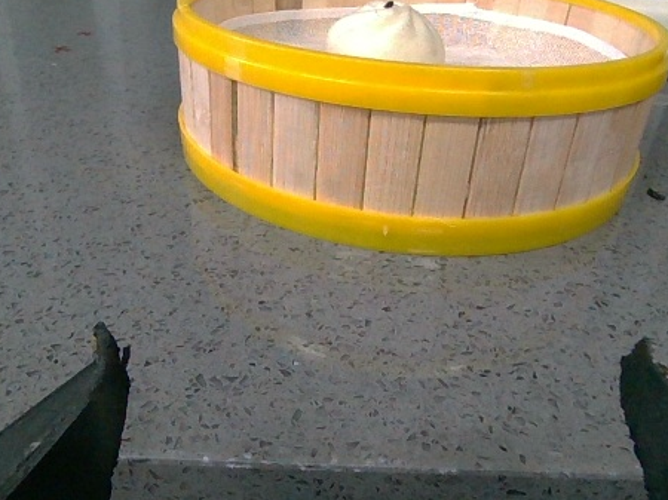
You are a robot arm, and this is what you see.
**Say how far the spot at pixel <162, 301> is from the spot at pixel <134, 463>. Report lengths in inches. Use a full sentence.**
The direct distance between the spot at pixel <162, 301> and the spot at pixel <134, 463> works out to 2.3 inches.

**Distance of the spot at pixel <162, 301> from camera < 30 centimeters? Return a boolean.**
True

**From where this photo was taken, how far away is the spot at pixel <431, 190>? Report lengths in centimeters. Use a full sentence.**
The spot at pixel <431, 190> has a depth from the camera of 20.1 centimeters.

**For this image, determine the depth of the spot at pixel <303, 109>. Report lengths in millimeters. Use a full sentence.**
Looking through the camera, the spot at pixel <303, 109> is about 196 millimeters away.

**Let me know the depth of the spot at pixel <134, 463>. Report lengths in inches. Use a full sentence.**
Relative to the camera, the spot at pixel <134, 463> sits at a depth of 5.3 inches.

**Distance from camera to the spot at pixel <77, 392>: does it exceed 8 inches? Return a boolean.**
False

